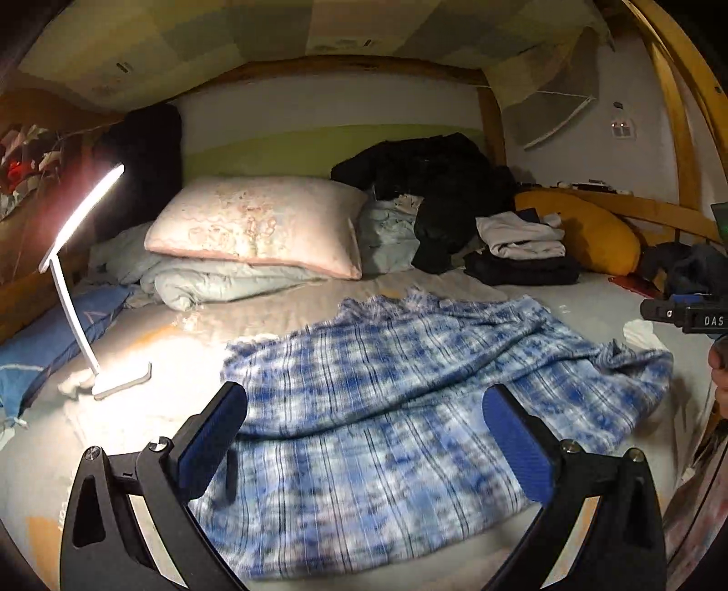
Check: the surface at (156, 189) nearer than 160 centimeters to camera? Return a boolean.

True

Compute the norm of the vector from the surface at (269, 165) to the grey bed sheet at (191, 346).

Around 82.1 centimeters

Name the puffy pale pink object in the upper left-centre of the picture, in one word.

pillow

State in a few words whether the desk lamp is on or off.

switched on

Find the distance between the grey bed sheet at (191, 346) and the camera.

Around 47.8 centimeters

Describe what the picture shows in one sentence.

A two-jawed gripper faces a blue-and-white plaid garment spread on a bed, with a lit white lamp, a pillow and piles of clothes around it.

